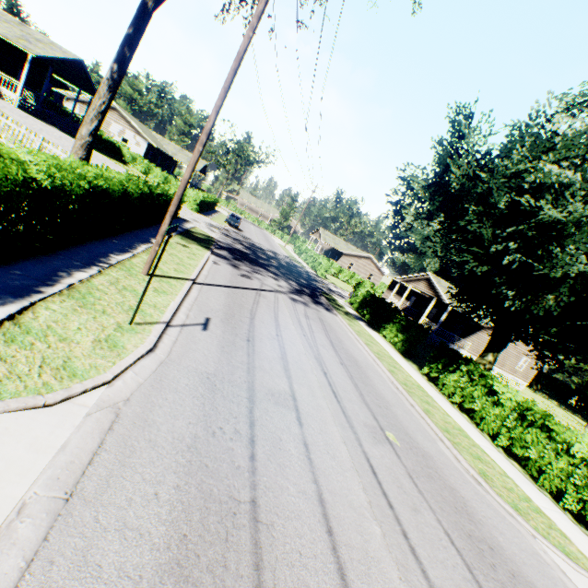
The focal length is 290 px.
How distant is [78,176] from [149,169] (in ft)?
118

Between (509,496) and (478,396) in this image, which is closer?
(509,496)

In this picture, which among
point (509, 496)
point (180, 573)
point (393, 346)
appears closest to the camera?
point (180, 573)

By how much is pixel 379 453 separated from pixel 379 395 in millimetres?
3460

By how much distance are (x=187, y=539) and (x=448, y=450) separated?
8278mm

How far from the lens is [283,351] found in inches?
364

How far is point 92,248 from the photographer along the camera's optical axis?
350 inches

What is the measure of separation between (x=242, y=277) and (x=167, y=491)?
12.6 m

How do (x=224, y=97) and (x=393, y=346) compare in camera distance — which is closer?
(x=224, y=97)

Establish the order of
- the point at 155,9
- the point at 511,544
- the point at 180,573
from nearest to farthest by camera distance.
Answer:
the point at 180,573 < the point at 511,544 < the point at 155,9

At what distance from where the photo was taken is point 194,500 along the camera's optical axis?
3583mm

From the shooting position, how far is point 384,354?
1553 cm

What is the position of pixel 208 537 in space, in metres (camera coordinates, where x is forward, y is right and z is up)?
(3.29, -0.95, -2.72)

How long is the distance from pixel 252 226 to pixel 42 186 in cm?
6179

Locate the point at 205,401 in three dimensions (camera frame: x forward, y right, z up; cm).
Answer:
(532, -158, -194)

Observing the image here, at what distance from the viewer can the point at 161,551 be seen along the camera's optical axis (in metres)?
2.95

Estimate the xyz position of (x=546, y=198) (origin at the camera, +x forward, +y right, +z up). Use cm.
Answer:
(970, 830, 313)

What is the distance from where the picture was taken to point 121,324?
6010mm

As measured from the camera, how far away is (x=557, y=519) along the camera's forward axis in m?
7.93

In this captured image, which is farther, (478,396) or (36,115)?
(36,115)

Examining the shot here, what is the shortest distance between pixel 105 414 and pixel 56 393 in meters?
0.65

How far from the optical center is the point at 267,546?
3.52 m

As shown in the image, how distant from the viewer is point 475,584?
4574mm
